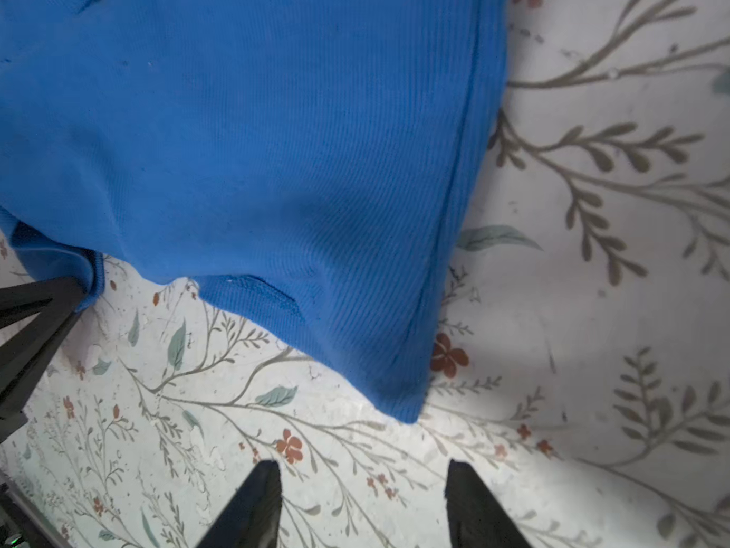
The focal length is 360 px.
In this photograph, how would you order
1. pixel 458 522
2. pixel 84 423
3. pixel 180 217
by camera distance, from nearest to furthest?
pixel 458 522
pixel 180 217
pixel 84 423

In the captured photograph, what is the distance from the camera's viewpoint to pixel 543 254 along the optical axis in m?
0.10

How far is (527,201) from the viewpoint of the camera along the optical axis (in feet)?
0.33

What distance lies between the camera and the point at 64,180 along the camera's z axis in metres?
0.18

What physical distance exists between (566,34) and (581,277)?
60mm

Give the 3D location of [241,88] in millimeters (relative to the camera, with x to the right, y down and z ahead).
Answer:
(-44, -61, 126)

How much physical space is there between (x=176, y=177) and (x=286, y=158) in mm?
61

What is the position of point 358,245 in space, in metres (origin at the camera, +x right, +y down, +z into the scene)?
(-0.002, -0.008, 0.110)

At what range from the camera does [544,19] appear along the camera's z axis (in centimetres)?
9.5

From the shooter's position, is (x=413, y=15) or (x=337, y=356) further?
(x=337, y=356)

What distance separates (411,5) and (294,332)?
0.11 meters

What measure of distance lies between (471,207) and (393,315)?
0.128 ft

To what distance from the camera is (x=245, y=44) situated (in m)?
0.12

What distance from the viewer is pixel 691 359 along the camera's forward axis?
8.6 cm

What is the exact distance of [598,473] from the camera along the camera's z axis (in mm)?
98

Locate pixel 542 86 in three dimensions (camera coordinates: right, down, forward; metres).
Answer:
(0.048, -0.048, 0.097)

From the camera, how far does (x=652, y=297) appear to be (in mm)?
89

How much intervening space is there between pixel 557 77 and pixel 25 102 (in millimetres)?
228

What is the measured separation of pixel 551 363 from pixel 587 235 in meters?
0.04

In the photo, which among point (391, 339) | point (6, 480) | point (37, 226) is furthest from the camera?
point (6, 480)

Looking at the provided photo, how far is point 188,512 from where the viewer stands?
0.21 m

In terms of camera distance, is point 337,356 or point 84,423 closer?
point 337,356

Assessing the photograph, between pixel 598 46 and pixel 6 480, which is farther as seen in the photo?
pixel 6 480
